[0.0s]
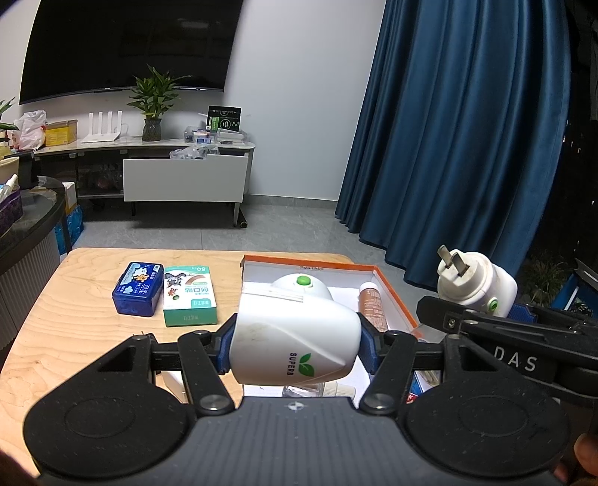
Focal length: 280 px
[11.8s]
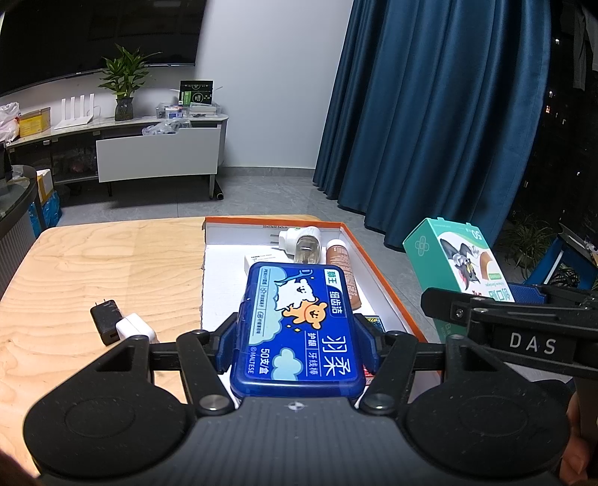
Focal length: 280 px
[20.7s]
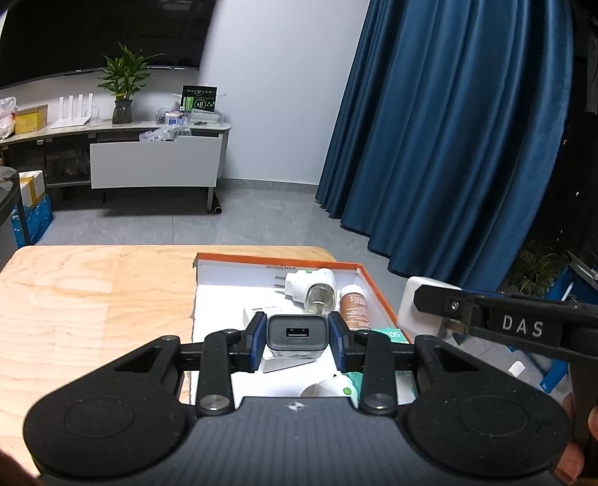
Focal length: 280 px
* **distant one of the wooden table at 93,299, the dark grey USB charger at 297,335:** the wooden table
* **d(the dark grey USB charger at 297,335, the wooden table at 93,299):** 31 centimetres
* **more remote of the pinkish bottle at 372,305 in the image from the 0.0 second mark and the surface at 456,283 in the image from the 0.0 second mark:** the pinkish bottle at 372,305 in the image from the 0.0 second mark
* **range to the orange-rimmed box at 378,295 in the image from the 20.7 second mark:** 37 centimetres
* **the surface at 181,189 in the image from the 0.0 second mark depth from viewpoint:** 125 centimetres
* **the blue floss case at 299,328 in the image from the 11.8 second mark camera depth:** 13 centimetres
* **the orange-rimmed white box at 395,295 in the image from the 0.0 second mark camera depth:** 42 centimetres
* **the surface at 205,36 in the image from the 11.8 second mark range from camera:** 120 centimetres
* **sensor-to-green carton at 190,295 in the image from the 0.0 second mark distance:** 35 centimetres
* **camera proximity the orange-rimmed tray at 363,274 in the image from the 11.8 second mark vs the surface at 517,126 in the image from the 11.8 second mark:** the orange-rimmed tray at 363,274 in the image from the 11.8 second mark
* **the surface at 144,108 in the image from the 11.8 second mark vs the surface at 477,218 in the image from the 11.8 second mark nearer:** the surface at 477,218 in the image from the 11.8 second mark
